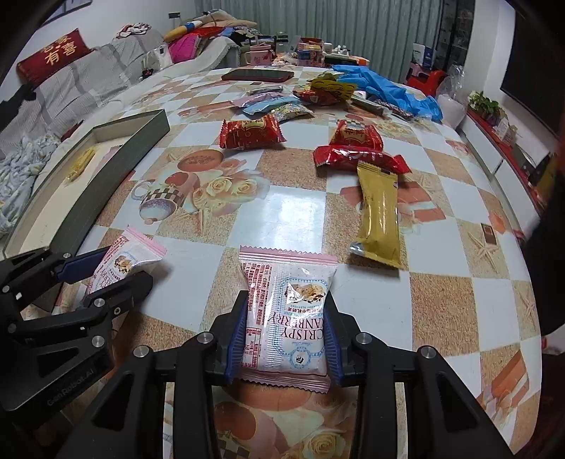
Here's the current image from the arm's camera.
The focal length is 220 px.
Query: Answer this for the image: the gold bar seen at 380,215 closer to the camera than the point at 358,97?
Result: Yes
Query: Give the depth of the point at 320,107 relative to the camera. (Unit: m)
Result: 0.274 m
Query: Distance of the phone seen at 257,75 from the lens in m?
Result: 0.375 m
